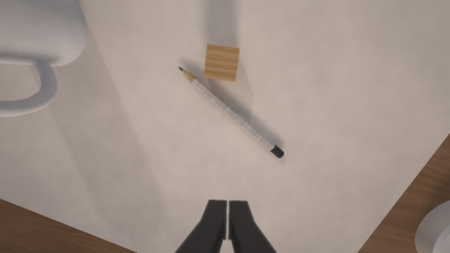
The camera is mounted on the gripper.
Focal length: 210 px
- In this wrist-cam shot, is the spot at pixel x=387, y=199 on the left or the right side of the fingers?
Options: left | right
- right
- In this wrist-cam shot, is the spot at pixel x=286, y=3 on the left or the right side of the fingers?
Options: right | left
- right
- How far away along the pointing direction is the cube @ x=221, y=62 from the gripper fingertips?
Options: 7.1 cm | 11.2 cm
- 7.1 cm
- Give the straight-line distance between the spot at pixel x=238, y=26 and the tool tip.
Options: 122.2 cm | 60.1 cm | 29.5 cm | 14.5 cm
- 14.5 cm
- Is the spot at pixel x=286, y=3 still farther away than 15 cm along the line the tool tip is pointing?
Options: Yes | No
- No
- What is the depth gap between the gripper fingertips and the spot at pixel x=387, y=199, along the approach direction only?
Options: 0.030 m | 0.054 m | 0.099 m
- 0.099 m
